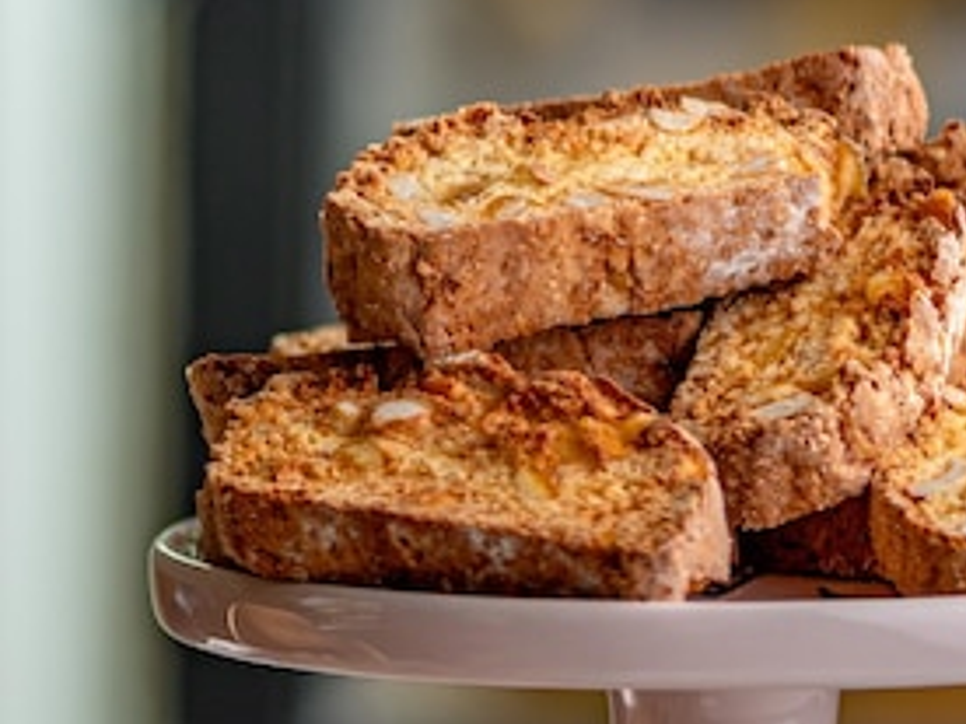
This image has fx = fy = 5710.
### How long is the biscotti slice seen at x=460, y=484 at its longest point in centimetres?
8.1 cm

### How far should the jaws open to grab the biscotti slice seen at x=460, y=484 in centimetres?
3.7 cm

